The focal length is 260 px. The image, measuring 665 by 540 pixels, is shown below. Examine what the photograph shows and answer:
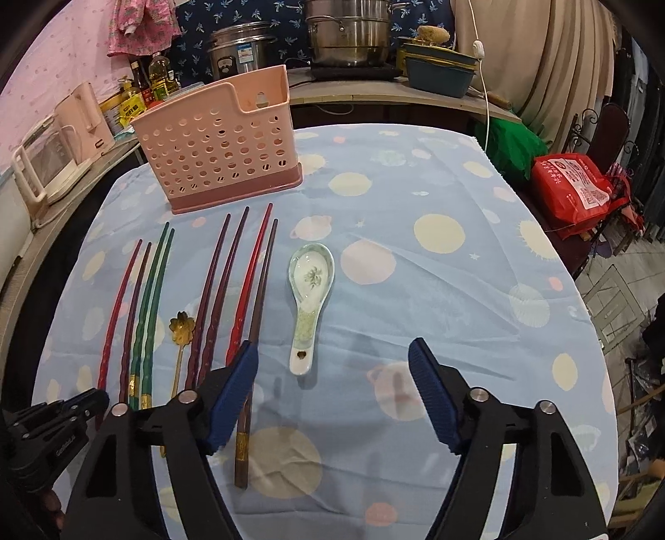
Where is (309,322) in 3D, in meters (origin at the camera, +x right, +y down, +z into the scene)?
(-0.017, 0.029, 0.172)

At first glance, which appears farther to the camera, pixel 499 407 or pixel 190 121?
pixel 190 121

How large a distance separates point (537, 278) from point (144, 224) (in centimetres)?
48.8

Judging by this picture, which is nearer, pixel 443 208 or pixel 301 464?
pixel 301 464

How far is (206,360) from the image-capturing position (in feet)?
0.565

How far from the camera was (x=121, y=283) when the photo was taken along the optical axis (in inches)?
8.93

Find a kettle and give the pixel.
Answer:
[45,165]

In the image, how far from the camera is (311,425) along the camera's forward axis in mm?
145

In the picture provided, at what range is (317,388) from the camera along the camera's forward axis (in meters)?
0.159

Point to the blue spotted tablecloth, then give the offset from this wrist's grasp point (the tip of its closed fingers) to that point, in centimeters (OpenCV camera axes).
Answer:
(457, 290), offset (10.0, -2.7, 6.6)

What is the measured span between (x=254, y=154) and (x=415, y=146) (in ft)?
0.823

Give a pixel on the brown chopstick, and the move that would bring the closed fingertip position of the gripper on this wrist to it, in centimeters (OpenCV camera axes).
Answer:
(255, 324), offset (-6.1, -0.2, 6.1)

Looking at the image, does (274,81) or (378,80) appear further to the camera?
(378,80)

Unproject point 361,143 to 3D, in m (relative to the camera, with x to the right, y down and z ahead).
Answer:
(0.043, -0.214, 0.363)

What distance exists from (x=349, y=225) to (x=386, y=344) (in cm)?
12.4

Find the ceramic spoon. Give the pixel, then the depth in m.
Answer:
(309, 299), 0.198 m

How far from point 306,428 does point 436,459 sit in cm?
8.6

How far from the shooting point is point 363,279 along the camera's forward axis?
20.8cm

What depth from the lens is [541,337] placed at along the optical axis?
6.39 inches

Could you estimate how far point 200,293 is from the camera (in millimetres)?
213

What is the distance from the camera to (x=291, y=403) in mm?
154
